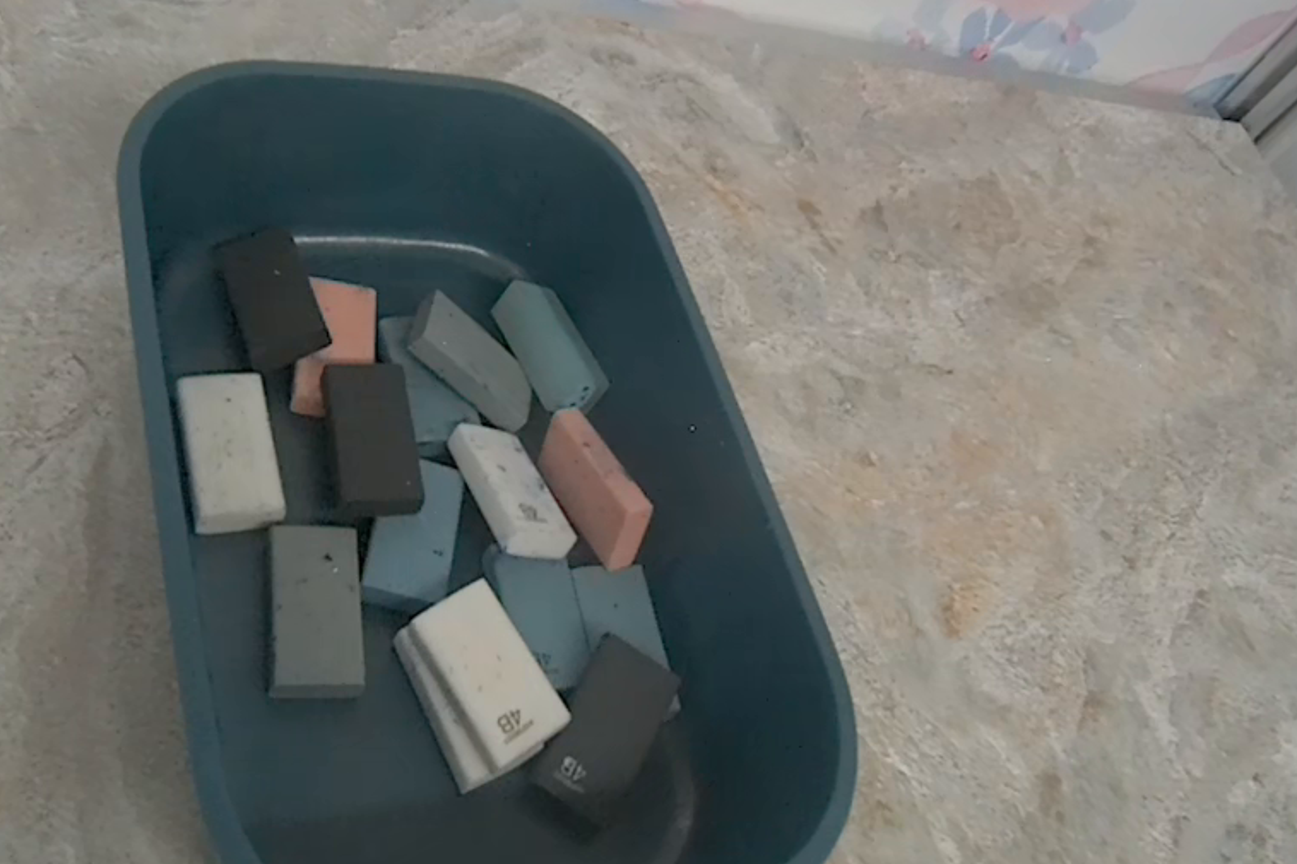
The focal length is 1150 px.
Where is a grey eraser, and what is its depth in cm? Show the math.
Position in the image: (319, 657)
Edges: (314, 525), (318, 699)
Size in pixels = √((318 - 314)² + (699 - 525)²) = 174 px
Real size ≈ 4.5 cm
Distance = focal length × real size / size in pixels = 1150 × 4.5 / 174 = 29.7 cm
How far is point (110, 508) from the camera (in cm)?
32.1
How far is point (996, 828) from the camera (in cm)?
37.0
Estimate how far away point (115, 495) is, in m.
0.32
